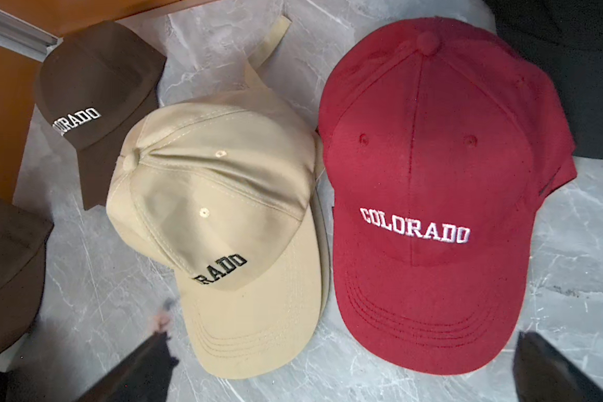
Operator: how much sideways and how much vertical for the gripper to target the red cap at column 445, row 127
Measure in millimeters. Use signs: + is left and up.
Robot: -62, 5
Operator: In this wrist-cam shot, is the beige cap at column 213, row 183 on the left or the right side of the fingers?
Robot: left
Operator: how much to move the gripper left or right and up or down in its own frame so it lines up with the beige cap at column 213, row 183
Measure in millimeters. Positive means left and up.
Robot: 110, -63
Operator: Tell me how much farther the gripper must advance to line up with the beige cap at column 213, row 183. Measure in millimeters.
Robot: 188
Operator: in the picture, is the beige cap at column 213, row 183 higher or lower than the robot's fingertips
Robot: higher
